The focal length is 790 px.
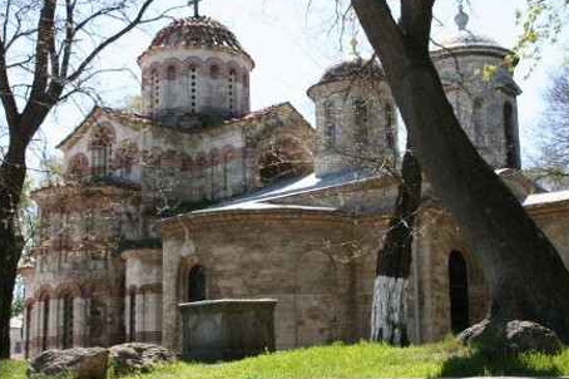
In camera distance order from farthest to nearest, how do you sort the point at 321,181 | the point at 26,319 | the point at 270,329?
the point at 26,319 → the point at 321,181 → the point at 270,329

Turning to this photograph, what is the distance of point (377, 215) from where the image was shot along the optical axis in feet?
54.7

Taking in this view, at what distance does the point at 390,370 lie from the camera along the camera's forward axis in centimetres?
620

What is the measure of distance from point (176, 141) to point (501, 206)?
57.5 feet

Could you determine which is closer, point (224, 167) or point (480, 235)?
point (480, 235)

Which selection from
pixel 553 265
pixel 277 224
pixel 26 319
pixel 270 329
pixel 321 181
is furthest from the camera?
pixel 26 319

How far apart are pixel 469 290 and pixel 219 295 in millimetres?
5130

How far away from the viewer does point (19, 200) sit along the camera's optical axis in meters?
10.6

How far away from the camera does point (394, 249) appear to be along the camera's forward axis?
1132 centimetres

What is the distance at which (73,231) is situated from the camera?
2091cm

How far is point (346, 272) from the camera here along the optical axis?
16.7 m

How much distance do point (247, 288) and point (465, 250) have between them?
461 cm

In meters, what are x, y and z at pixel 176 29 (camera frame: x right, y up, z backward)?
(-3.44, 5.07, -25.03)

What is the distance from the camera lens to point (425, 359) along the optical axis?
6.72 meters

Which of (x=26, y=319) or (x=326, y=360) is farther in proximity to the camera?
(x=26, y=319)

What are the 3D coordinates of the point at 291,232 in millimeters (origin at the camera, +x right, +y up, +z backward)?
(143, -891, -16262)

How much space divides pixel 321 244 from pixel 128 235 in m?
7.11

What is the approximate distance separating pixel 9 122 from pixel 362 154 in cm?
716

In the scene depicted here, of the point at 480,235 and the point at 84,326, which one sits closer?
the point at 480,235

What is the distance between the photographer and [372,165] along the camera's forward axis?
12.8 metres

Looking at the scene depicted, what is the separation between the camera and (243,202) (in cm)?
1913

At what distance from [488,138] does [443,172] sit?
12.1 meters

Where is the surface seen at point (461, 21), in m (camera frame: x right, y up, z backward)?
(4.82, 4.54, -21.25)
